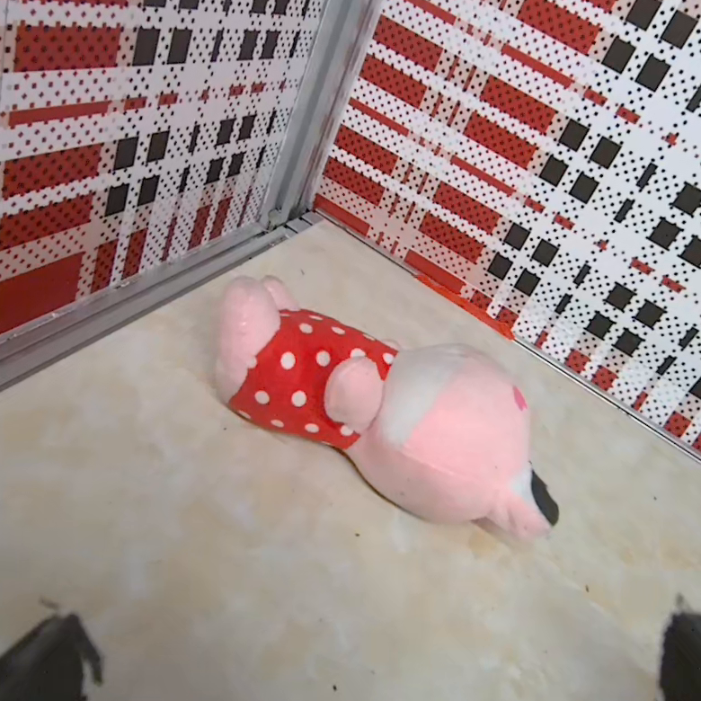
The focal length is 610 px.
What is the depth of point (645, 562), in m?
0.40
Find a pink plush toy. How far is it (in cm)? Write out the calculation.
Location: (423, 414)
Edges: (217, 351), (529, 462)
Apparent size = sqrt((529 - 217)^2 + (462 - 351)^2) = 331 px
Physical size ≈ 17.2 cm
Depth = focal length * physical size / apparent size = 610 * 17.2 / 331 = 31.7 cm
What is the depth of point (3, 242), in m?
0.35
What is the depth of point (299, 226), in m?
0.60
